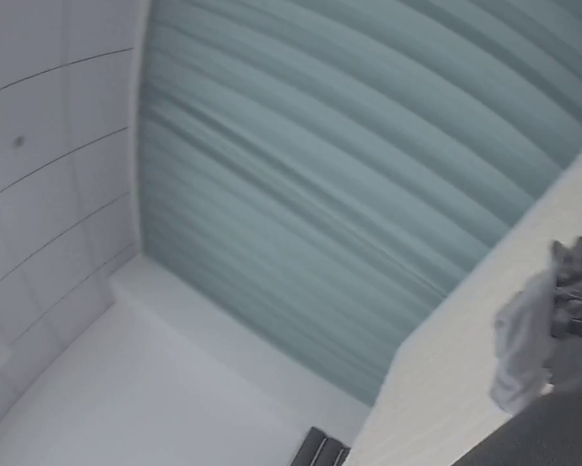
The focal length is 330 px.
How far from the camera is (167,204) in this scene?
296.8 cm

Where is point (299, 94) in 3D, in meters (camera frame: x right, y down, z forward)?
(0.013, -0.727, 1.833)

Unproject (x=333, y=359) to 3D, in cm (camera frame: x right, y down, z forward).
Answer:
(32.4, 107.3, 277.2)

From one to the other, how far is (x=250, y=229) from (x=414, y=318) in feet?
4.33

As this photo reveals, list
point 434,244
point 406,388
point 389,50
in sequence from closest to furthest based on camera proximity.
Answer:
point 406,388 < point 389,50 < point 434,244

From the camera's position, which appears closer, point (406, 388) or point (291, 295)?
point (406, 388)

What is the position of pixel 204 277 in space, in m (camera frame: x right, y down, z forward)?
(-0.802, 0.376, 3.204)

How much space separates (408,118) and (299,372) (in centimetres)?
240.3

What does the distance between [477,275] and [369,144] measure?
873 millimetres

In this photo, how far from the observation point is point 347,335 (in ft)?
8.24

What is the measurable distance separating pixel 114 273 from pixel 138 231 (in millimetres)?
477

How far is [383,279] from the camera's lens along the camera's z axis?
2062 millimetres

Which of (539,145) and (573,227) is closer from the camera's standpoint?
(573,227)

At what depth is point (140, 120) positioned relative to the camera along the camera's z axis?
8.753ft

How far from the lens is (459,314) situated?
1120 mm

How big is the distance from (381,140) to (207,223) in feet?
5.24

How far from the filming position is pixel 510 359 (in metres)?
0.43

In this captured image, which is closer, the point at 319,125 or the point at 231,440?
the point at 319,125

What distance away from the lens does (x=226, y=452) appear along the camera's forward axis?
2.69 m

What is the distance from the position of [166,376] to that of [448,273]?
2.75 meters

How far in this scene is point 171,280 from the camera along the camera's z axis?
3475mm

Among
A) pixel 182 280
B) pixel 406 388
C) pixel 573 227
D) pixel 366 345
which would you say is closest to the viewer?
pixel 573 227

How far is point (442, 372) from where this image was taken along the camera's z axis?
2.930 ft
